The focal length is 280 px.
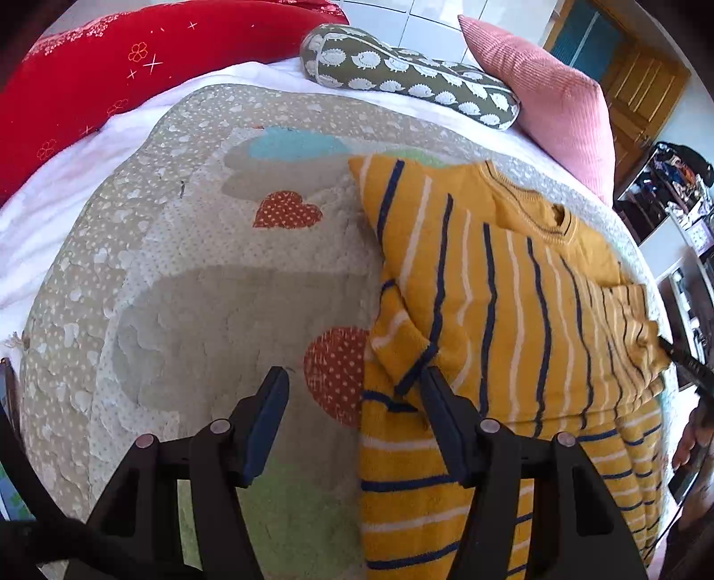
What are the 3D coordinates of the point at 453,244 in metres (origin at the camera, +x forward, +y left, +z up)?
(0.152, -0.057, 0.033)

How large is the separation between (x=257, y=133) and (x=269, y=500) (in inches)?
11.49

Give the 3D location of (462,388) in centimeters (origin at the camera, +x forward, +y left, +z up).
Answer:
(11.6, -5.0, -4.1)

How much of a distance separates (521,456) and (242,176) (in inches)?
9.36

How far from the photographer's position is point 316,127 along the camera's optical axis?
24.2 cm

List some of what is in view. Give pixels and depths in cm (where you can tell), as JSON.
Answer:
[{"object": "patchwork quilt", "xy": [200, 289], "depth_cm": 13.9}, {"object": "yellow knit sweater", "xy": [491, 312], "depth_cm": 13.9}, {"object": "red pillow", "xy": [112, 67]}, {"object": "green hedgehog bolster", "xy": [401, 76], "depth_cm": 31.5}]

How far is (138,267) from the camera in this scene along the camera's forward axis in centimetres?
13.3

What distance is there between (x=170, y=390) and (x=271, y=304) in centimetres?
7.3

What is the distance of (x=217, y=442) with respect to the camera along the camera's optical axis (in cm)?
6.5

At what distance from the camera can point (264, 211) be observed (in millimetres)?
175

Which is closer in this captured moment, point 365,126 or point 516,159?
point 365,126

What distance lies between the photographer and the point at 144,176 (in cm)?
16.8

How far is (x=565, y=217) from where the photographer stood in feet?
0.765

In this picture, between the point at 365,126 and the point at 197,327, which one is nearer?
the point at 197,327

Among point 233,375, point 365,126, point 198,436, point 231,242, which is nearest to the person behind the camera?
point 198,436

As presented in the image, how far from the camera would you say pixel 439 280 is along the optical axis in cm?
13.5

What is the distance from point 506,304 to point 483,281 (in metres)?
0.020

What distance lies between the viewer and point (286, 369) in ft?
0.430
